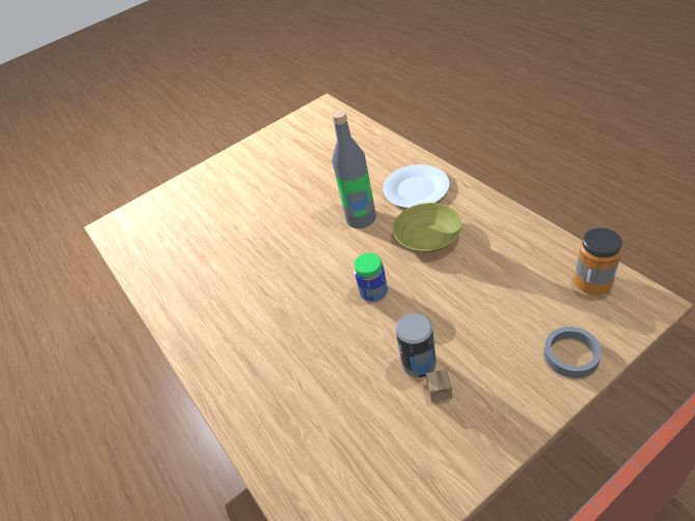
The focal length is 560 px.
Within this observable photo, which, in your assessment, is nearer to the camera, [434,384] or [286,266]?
[434,384]

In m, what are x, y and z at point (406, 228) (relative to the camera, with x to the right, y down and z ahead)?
(0.141, -0.075, 1.318)

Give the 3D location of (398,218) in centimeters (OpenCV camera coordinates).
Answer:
(12.1, -9.9, 131.2)

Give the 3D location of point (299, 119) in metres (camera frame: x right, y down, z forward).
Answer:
(-0.150, -0.442, 1.745)

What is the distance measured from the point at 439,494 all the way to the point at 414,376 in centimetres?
22.0

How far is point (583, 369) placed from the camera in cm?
98.4

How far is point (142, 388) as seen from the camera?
2.036 meters

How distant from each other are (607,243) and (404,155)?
643 millimetres

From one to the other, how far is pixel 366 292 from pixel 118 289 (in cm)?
160.8

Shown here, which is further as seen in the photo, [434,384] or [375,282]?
[375,282]

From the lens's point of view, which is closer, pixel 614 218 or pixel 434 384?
pixel 434 384

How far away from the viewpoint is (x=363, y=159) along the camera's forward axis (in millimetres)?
1239

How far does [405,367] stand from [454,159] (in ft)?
5.727

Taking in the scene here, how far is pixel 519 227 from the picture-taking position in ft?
4.174

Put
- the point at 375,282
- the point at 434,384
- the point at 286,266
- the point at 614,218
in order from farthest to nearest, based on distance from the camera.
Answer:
the point at 614,218 → the point at 286,266 → the point at 375,282 → the point at 434,384

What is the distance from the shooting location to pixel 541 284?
1154 mm

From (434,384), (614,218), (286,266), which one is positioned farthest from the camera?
(614,218)

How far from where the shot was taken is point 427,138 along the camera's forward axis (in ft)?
9.057

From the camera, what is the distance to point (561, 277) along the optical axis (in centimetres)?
115.8

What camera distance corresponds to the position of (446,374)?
1.008 m

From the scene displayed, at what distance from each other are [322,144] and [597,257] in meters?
0.870

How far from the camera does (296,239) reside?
1376mm

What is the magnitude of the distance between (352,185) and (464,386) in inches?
20.03
